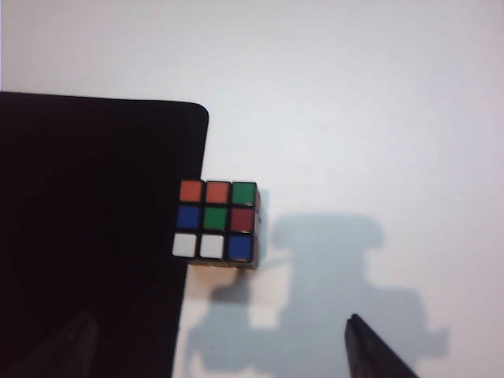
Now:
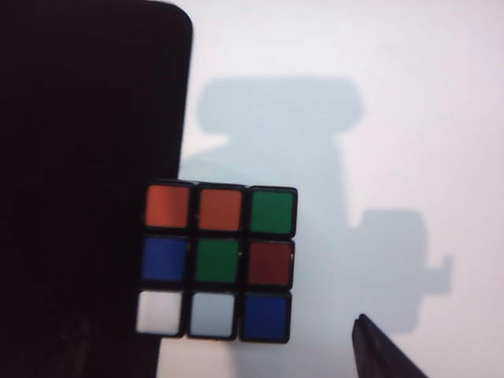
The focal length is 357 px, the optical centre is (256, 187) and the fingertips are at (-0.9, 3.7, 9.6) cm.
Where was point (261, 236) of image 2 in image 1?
[238, 205]
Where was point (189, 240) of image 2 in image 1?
[200, 207]
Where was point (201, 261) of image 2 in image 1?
[206, 218]
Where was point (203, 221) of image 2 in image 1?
[208, 198]
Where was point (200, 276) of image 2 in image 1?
[206, 226]
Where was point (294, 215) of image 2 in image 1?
[254, 195]
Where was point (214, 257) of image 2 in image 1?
[213, 216]
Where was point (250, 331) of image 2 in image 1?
[231, 255]
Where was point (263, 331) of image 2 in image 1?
[238, 256]
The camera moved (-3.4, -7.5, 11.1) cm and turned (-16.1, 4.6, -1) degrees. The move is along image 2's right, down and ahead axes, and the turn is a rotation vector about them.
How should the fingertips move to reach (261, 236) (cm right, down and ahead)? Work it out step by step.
In image 1: (238, 205)
Lens distortion: small
With the camera's turn undone = (238, 205) rotated by (16.1, -4.6, 1) degrees = (209, 102)
Disparity in y = 102 - 236 = -134 px
Pixels from centre = 102 - 187 = -85 px
Depth = (focal length * move down - pixels from centre * move ahead) / disparity = (357 * (-7.5) - (-85) * 11.1) / (-134) = (-2677.5 - (-943.5)) / (-134) = -1734 / (-134) = 12.9 cm
Right of the camera = (x - centre x) * depth / focal length = (261 - 256) * 12.9 / 357 = 0.2 cm
Down from the camera = (y - centre y) * depth / focal length = (236 - 187) * 12.9 / 357 = 1.8 cm
Offset = (right, down, depth) - fingertips = (0.2, 1.8, 12.9) - (-0.9, 3.7, 9.6) = (1.1, -1.9, 3.3) cm
Between the fingers? no
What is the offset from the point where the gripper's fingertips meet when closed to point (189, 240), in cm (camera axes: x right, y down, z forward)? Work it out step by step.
In image 1: (200, 207)
Lens distortion: small
With the camera's turn undone = (200, 207) rotated by (16.1, -4.6, 1) degrees = (169, 103)
Disparity in y = 103 - 240 = -137 px
Pixels from centre = 103 - 187 = -84 px
Depth = (focal length * move down - pixels from centre * move ahead) / disparity = (357 * (-7.5) - (-84) * 11.1) / (-137) = (-2677.5 - (-932.4)) / (-137) = -1745.1 / (-137) = 12.7 cm
Right of the camera = (x - centre x) * depth / focal length = (189 - 256) * 12.7 / 357 = -2.4 cm
Down from the camera = (y - centre y) * depth / focal length = (240 - 187) * 12.7 / 357 = 1.9 cm
Offset = (right, down, depth) - fingertips = (-2.4, 1.9, 12.7) - (-0.9, 3.7, 9.6) = (-1.5, -1.8, 3.1) cm
Between the fingers? no
